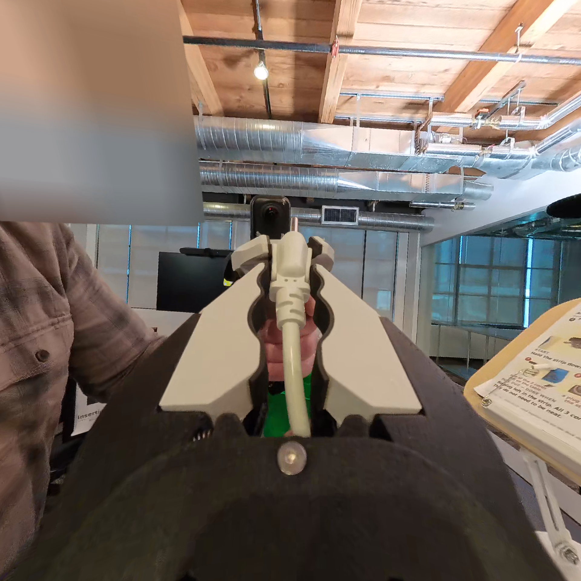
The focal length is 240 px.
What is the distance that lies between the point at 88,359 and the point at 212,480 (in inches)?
15.99

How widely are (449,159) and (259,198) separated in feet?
10.208

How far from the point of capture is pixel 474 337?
4821mm

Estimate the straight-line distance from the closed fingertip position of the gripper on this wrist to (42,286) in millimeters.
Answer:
286

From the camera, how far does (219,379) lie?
0.069 metres

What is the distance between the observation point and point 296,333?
0.370ft

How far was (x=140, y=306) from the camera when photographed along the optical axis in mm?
4751

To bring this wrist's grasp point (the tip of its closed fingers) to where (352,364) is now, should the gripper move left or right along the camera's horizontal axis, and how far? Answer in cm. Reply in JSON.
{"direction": "right", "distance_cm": 1.8}

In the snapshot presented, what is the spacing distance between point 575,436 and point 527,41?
2.700 metres

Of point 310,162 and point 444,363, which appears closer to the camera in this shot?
point 310,162

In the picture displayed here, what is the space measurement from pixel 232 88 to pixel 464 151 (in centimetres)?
245.2

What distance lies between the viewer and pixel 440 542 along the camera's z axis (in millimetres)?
40

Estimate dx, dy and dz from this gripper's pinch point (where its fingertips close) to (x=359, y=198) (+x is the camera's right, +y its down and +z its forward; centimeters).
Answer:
(97.7, -130.3, 332.3)

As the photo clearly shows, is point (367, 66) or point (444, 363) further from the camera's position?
point (444, 363)

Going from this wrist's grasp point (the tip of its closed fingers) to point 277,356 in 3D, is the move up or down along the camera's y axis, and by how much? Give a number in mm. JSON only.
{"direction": "down", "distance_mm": 76}

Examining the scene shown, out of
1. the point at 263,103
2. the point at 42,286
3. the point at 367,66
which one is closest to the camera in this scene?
the point at 42,286

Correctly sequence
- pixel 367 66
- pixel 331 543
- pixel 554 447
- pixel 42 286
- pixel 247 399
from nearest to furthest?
pixel 331 543
pixel 247 399
pixel 554 447
pixel 42 286
pixel 367 66

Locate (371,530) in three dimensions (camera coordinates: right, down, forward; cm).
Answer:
(1.4, 4.0, 4.1)

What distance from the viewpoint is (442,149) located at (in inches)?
93.18

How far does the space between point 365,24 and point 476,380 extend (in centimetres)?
268.6

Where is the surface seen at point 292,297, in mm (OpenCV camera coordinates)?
(1, 4, 121)

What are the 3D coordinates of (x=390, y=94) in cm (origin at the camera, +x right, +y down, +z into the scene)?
(101.5, -199.4, 248.1)

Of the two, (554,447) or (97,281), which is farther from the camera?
(97,281)

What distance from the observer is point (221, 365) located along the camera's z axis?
7.4 centimetres

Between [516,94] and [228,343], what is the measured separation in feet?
12.027

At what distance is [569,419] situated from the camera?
0.245 meters

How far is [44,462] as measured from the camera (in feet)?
0.861
